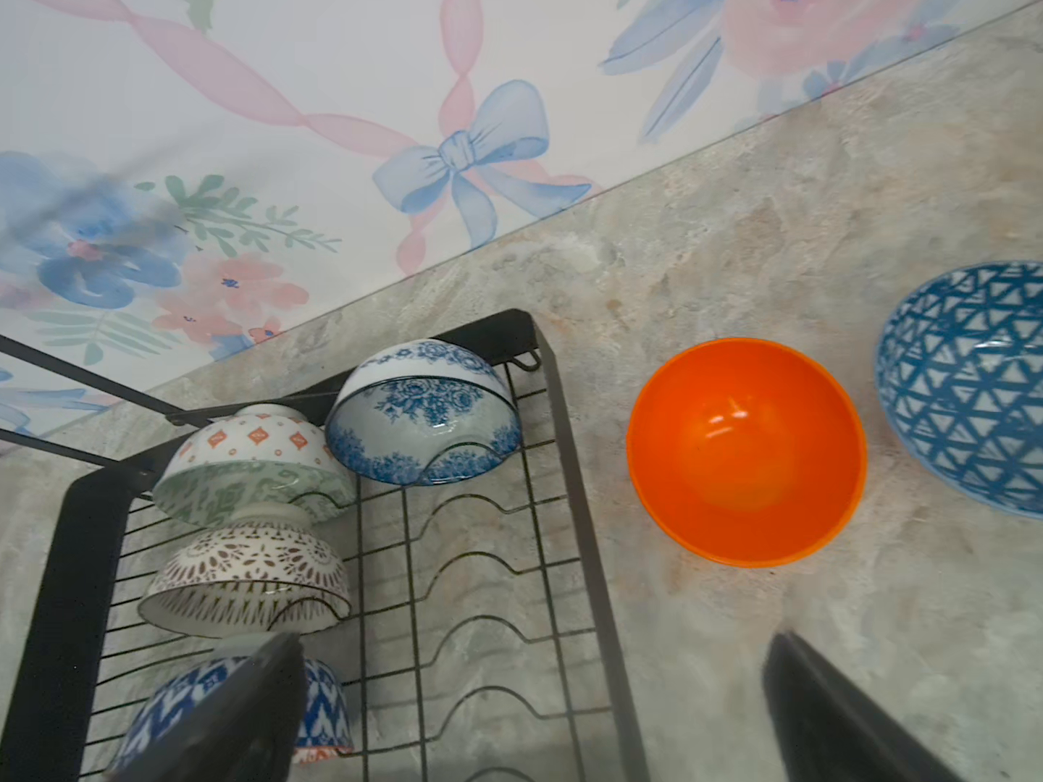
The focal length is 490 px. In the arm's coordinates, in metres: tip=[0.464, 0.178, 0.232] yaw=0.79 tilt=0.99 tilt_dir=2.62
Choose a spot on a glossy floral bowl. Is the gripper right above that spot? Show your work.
Glossy floral bowl: at (424, 417)
Spot straight below the gripper: (667, 652)
Offset right in the picture ~ -0.149 m
Offset up in the picture ~ 0.142 m
Picture right, in the arm's axes = (cos(yaw), sin(yaw)) = (cos(0.79), sin(0.79)) = (0.704, 0.710)
Picture up, in the arm's axes = (-sin(yaw), cos(yaw)) = (-0.710, 0.704)
Move = offset right * picture right + offset up * picture up = -0.149 * (0.704, 0.710) + 0.142 * (-0.710, 0.704) = (-0.206, -0.006) m
Target = tip + move = (0.464, 0.178) + (-0.206, -0.006) = (0.258, 0.172) m
Distance to move = sqrt((-0.206)**2 + (-0.006)**2) = 0.206 m
Lined up (within 0.02 m)? 0.206 >= 0.02, so no
